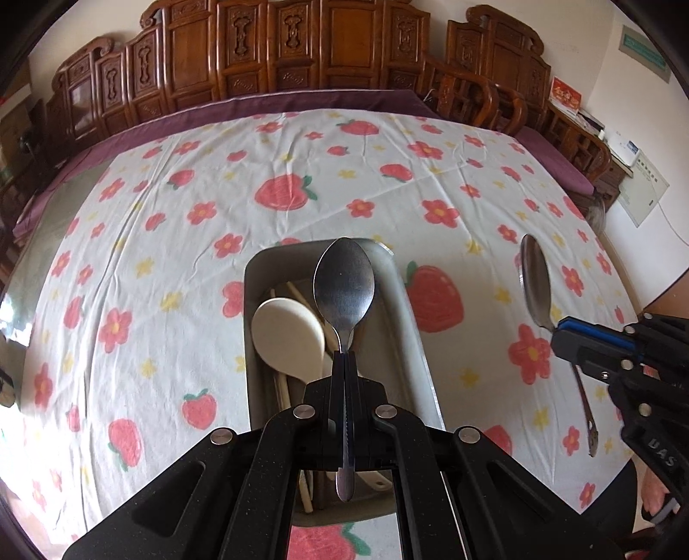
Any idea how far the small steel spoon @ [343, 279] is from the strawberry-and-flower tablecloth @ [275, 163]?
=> 31.9 cm.
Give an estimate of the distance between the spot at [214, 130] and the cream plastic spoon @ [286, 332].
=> 50.0 cm.
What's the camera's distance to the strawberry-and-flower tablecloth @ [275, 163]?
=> 36.4 cm.
